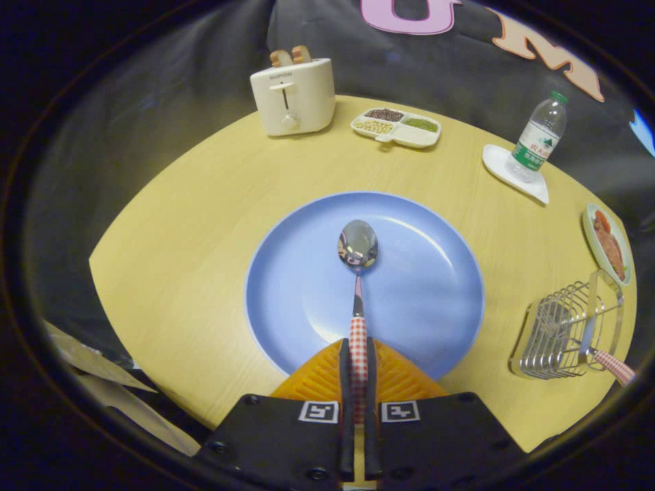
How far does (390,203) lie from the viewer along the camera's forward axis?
230 millimetres

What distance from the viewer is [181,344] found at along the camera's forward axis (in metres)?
0.191

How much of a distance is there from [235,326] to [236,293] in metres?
0.040

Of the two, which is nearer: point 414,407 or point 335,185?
point 414,407

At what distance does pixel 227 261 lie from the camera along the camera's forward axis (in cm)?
24.0

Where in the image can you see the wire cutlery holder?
(564,331)

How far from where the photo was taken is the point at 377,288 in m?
0.195

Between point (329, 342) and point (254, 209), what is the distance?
0.205 metres

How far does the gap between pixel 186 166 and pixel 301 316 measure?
0.444 m

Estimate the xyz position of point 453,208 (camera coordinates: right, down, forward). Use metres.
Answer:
(0.157, -0.056, 0.248)

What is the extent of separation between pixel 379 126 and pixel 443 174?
6.62 inches

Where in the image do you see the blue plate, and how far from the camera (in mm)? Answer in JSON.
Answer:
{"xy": [424, 299], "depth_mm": 182}

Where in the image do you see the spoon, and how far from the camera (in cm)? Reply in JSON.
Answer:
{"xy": [357, 272], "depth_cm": 19.8}

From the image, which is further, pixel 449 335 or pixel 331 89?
pixel 331 89

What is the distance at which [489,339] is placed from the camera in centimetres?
15.7

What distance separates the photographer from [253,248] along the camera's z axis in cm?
24.5

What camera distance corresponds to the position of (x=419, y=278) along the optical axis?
194 mm

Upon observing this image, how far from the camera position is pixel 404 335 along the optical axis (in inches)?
6.55

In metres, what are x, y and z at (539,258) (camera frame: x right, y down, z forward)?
(0.270, 0.015, 0.191)

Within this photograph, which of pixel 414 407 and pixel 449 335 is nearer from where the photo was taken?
pixel 414 407
